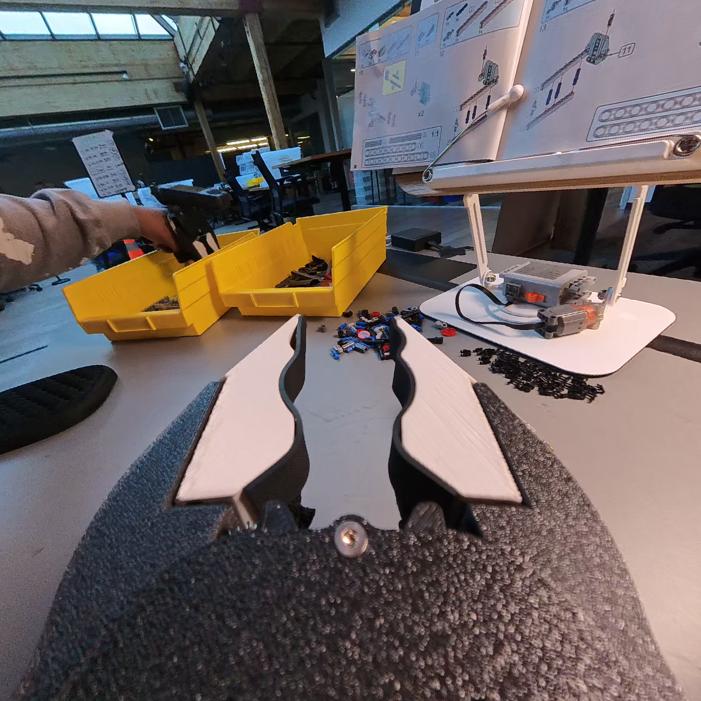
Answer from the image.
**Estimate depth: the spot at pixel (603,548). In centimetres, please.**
5.4 centimetres

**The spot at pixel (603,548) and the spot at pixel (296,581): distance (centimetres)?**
5.6 centimetres

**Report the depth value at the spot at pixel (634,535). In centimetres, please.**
15.4 centimetres

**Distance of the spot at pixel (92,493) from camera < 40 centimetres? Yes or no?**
yes

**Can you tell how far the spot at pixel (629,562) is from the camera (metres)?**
0.146 metres

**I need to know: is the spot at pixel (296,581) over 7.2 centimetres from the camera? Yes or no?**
no

